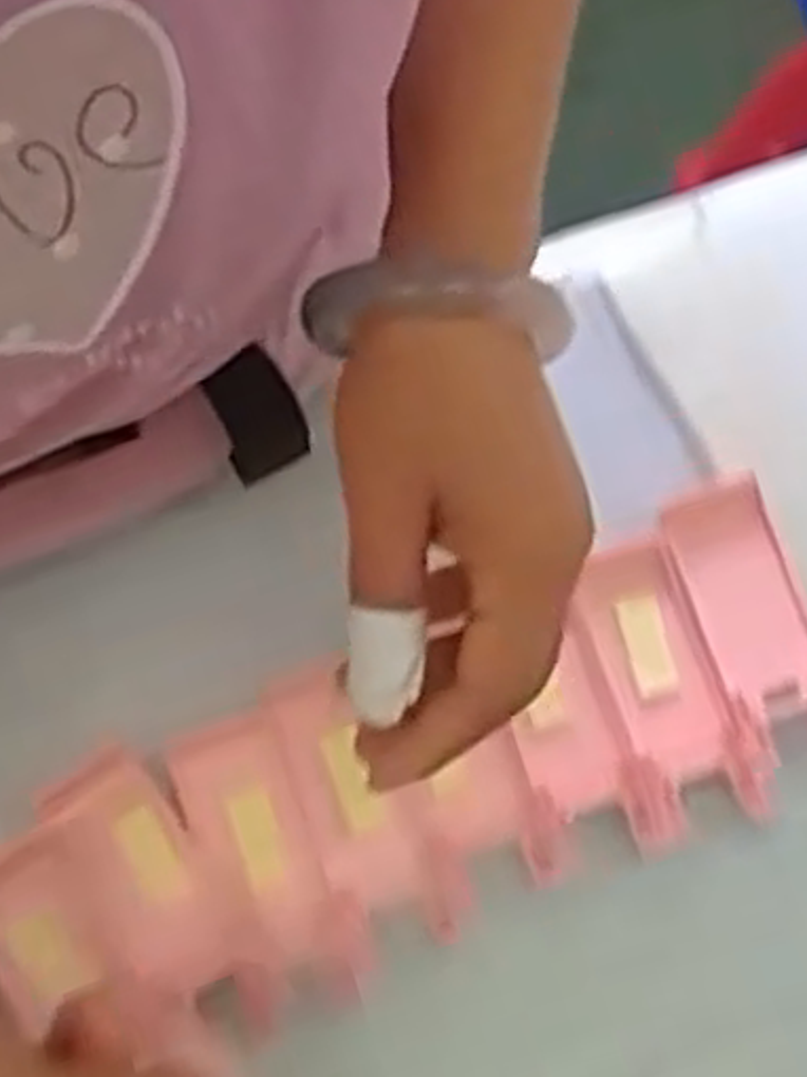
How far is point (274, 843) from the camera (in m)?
0.49
